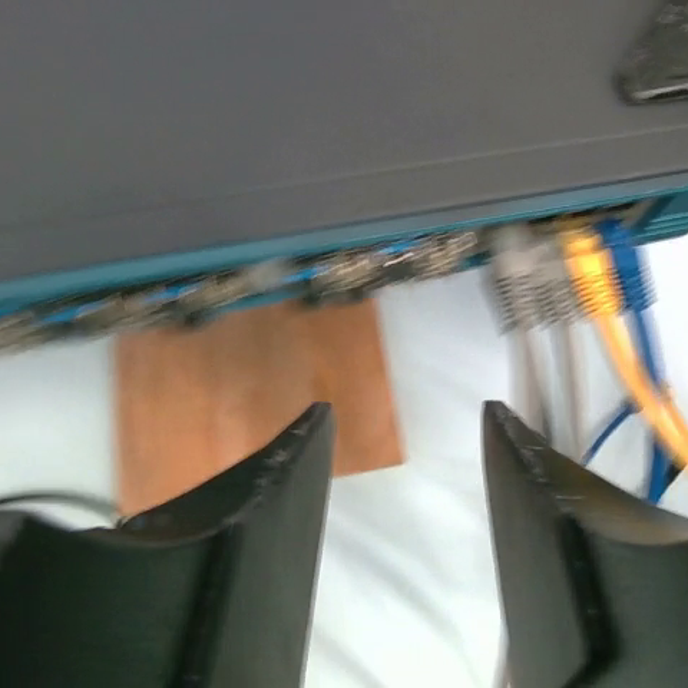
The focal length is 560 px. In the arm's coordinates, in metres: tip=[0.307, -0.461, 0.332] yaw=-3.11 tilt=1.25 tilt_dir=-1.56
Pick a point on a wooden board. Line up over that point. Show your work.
Wooden board: at (205, 394)
Where the gripper would land: (391, 512)
Gap right in the picture: about -0.150 m
Gap up in the picture: about 0.091 m
Picture right, in the arm's axes = (cos(yaw), sin(yaw)) = (cos(-3.11), sin(-3.11)) = (-1.000, -0.032)
Picture up, in the arm's axes = (-sin(yaw), cos(yaw)) = (0.032, -1.000)
Move = gap right * picture right + gap up * picture up = -0.150 * (-1.000, -0.032) + 0.091 * (0.032, -1.000) = (0.153, -0.086) m
Target = tip + move = (0.307, -0.461) + (0.153, -0.086) = (0.460, -0.547) m
Length of the move = sqrt(0.153^2 + (-0.086)^2) = 0.176 m
Lined up before moving (within 0.02 m)? 0.176 >= 0.02, so no
